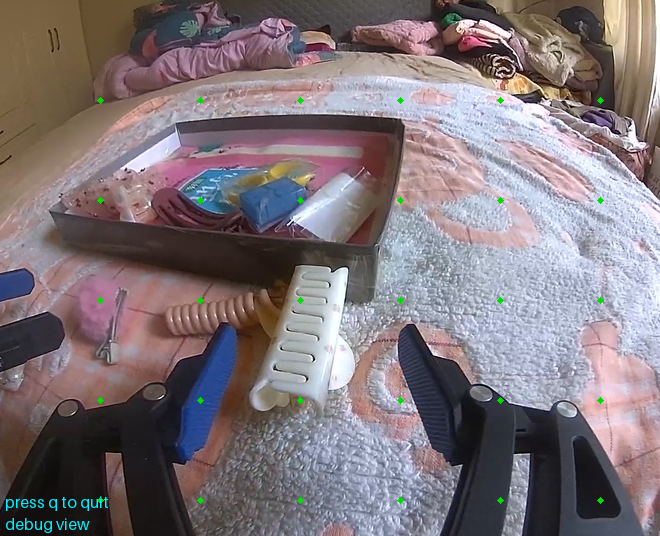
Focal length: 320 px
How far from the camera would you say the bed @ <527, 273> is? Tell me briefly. Approximately 17.4 cm.
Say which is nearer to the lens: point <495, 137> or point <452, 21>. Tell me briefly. The nearer one is point <495, 137>.
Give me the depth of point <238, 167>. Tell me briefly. 31.0 cm from the camera.
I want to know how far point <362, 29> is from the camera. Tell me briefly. About 130.3 cm.
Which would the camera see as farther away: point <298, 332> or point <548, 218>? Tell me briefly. Point <548, 218>, it's more distant.
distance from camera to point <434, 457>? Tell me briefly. About 11.1 cm.
